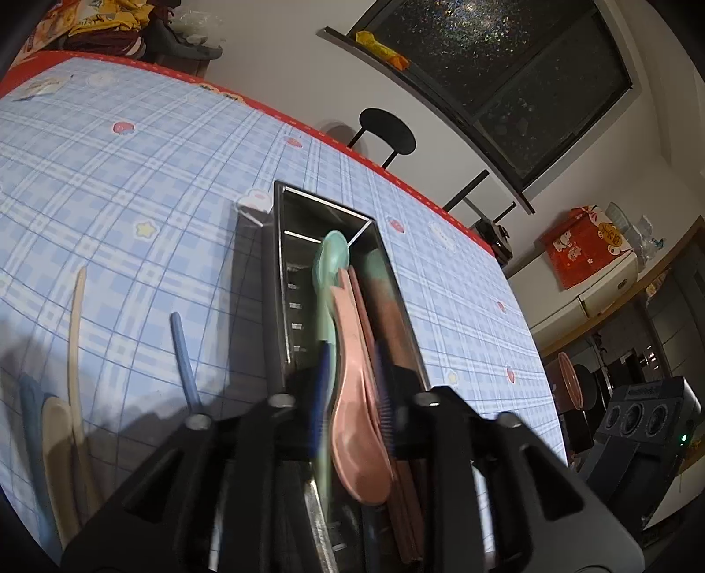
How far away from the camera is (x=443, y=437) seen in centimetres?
6.0

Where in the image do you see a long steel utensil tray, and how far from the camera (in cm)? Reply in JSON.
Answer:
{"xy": [278, 282], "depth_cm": 13.6}

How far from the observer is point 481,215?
57.15 inches

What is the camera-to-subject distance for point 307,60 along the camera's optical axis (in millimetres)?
789

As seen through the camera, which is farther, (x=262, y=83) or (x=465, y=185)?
(x=465, y=185)

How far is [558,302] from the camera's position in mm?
1347

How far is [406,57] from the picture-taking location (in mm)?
872

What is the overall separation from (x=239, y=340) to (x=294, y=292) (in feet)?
0.19

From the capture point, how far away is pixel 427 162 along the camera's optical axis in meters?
1.21

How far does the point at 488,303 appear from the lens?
0.42m

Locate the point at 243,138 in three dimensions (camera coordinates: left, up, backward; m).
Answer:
(0.127, 0.170, -0.268)

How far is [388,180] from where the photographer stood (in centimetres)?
46.1

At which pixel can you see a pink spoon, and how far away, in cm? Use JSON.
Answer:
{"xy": [354, 397], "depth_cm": 14.4}

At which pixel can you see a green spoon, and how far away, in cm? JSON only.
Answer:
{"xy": [330, 260], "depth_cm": 20.5}

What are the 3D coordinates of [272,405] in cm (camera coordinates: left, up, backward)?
(2.5, -3.8, -7.5)

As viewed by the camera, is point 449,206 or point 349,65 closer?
point 349,65

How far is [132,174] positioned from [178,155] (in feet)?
0.17

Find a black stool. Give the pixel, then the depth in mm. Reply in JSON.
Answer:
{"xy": [387, 137], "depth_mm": 915}

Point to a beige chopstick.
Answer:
(75,335)

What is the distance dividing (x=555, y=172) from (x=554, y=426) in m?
1.62

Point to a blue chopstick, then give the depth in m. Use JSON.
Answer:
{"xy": [185, 357], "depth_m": 0.117}

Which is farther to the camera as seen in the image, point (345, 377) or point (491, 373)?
point (491, 373)

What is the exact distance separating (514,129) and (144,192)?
168.1 centimetres
